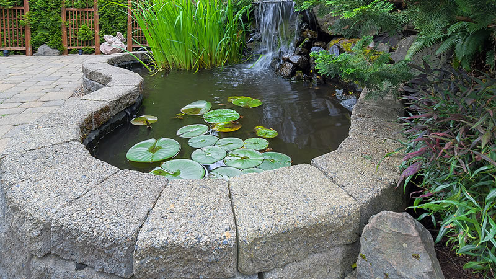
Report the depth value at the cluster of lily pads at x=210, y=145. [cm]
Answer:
153
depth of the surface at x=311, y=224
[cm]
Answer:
93
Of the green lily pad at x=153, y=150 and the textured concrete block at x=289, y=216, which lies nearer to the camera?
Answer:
textured concrete block
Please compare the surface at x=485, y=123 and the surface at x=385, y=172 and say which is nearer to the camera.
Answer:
surface at x=485, y=123
